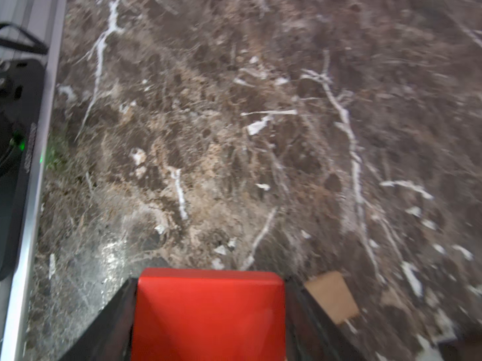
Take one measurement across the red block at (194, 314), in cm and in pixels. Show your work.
Real size ≈ 5.4 cm
Endpoints: (135, 314), (284, 314)
Apparent size = 284 − 135 = 149 px
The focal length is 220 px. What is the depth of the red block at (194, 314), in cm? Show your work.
Depth = focal length × real size ÷ apparent size = 220 × 5.4 ÷ 149 = 8.0 cm
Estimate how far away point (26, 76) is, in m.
0.220
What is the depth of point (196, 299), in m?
0.079
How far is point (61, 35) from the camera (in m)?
0.262
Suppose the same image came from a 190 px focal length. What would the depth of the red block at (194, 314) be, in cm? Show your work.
Depth = focal length × real size ÷ apparent size = 190 × 5.4 ÷ 149 = 6.9 cm
